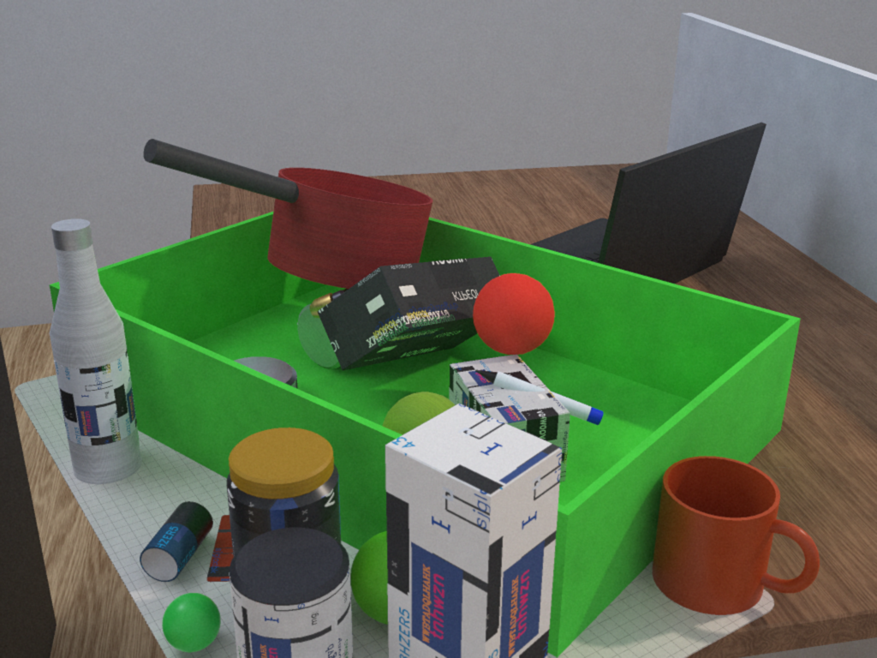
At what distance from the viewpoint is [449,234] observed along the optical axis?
1168 mm

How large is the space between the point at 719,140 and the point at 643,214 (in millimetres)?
151

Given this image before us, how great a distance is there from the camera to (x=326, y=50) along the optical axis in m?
3.21

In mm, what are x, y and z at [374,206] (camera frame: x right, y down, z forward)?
(-65, -124, 1026)

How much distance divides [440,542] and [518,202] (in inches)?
43.61

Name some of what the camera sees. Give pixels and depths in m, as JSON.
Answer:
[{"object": "ball", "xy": [191, 622], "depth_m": 0.686}, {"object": "battery", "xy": [176, 541], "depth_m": 0.771}]

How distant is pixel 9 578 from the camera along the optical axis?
1.69 metres

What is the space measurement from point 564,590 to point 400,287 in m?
0.37

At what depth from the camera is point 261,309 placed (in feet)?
4.01

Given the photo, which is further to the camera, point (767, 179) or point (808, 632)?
point (767, 179)

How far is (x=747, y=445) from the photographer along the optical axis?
0.92 m

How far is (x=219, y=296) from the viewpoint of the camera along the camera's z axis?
116.3cm

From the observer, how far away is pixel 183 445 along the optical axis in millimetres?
932

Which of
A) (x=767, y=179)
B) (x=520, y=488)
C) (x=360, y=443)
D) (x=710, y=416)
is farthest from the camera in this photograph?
(x=767, y=179)

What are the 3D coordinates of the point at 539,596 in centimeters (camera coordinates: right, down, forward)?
(6.1, 16.3, 61.7)

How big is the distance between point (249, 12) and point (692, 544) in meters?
2.73

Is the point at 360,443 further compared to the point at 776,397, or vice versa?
the point at 776,397

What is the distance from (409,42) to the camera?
3.27 m
